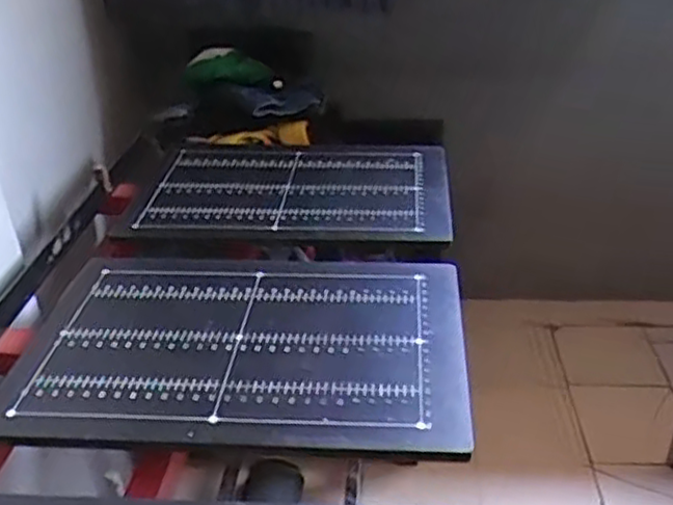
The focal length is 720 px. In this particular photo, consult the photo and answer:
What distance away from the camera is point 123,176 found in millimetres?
1666

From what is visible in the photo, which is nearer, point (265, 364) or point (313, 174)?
point (265, 364)

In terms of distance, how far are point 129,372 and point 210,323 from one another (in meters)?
0.14

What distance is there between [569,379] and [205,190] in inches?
56.06

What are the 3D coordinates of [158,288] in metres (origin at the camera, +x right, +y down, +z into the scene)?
(-0.286, 0.058, 1.160)

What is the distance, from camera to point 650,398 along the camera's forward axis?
2228mm

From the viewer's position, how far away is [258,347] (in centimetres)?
101.9

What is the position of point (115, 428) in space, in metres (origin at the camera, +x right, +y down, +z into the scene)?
(-0.270, 0.216, 0.886)

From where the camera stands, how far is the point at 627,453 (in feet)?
6.74

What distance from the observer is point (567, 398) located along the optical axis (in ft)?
7.28

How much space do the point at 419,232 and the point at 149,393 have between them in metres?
0.58

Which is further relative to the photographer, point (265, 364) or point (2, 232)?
point (2, 232)

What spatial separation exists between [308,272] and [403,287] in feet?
0.53

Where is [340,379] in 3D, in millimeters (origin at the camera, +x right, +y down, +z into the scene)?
(5, 168, 944)

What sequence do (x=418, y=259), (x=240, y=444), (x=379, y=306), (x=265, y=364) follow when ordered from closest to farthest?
(x=240, y=444) → (x=265, y=364) → (x=379, y=306) → (x=418, y=259)

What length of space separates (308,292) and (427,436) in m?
0.36

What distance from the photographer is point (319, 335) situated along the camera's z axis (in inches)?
40.44

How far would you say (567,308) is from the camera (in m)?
2.66

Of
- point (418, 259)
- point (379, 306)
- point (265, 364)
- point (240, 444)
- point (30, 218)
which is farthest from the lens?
point (30, 218)

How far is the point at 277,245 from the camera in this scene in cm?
127.7

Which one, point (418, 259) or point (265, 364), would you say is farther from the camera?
point (418, 259)

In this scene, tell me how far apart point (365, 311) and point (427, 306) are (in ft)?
0.31

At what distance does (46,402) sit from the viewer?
92.8cm
